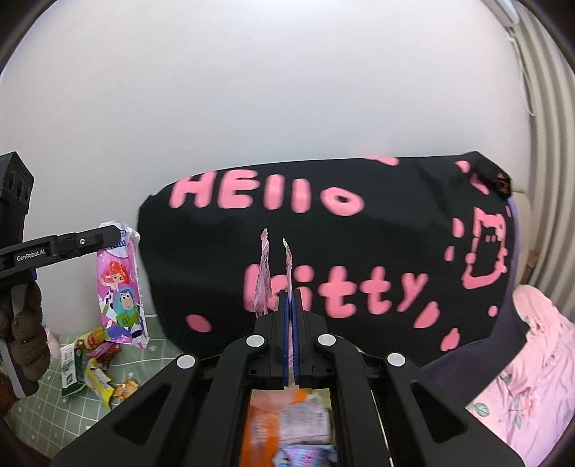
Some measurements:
Determine whether point (116, 218) is positioned at a distance of less than 20 centimeters from the camera. (yes/no)
=> no
How far is point (442, 152) from me, looking through this camera, in centimeters? Just the number.
=> 43.7
Which one is closer up, point (369, 138) or point (421, 206)?
=> point (421, 206)
Point (442, 152) to point (369, 138), how far, in centimeters? Just the number.
=> 25.1
